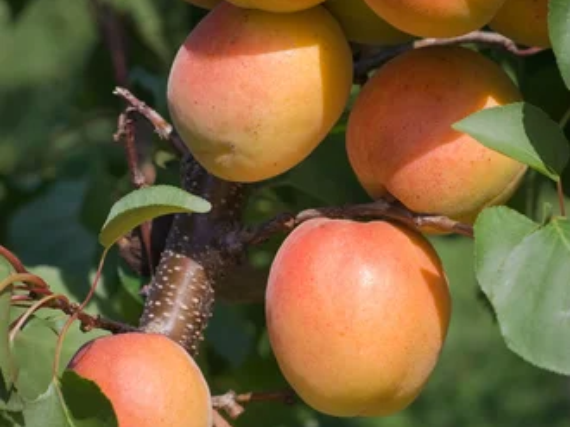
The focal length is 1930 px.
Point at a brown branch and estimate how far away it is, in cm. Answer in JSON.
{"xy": [356, 215], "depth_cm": 54.8}
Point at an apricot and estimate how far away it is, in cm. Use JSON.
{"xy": [356, 315], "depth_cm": 51.7}
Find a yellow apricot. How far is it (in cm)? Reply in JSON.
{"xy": [258, 90], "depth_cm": 52.9}
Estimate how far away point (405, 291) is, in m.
0.523
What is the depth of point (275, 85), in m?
0.529
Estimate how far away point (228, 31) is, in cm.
53.7
